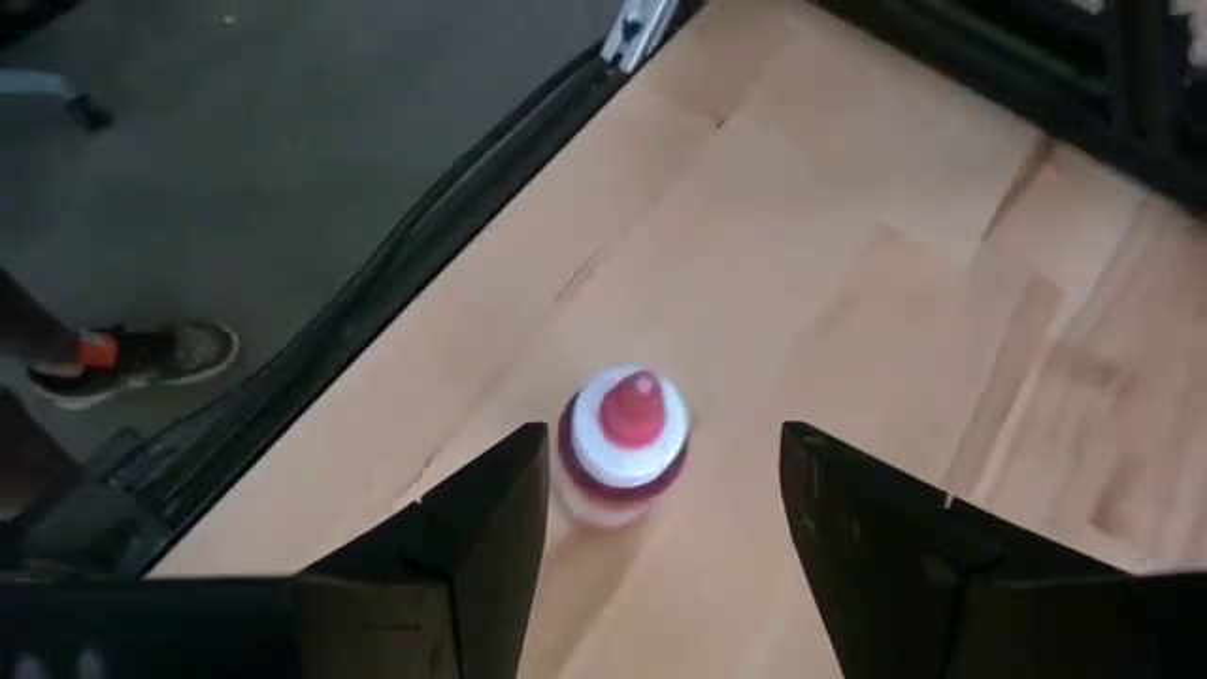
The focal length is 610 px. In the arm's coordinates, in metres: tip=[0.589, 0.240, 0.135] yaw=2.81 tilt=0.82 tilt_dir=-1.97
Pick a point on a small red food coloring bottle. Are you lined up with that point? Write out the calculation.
Small red food coloring bottle: at (623, 438)
Spot straight below the gripper: (646, 494)
Error right in the image ≈ -0.006 m
Error up in the image ≈ 0.008 m
Image right, in the arm's axes = (cos(yaw), sin(yaw)) = (cos(2.81), sin(2.81)) = (-0.946, 0.326)
Image up, in the arm's axes = (-sin(yaw), cos(yaw)) = (-0.326, -0.946)
Move = error right × image right + error up × image up = -0.006 × (-0.946, 0.326) + 0.008 × (-0.326, -0.946) = (0.003, -0.010) m
Goal = tip + move = (0.589, 0.240) + (0.003, -0.010) = (0.592, 0.230) m
Length of the move = √(0.003² + (-0.010)²) = 0.010 m
Lined up (within 0.02 m)? 0.010 < 0.02, so yes
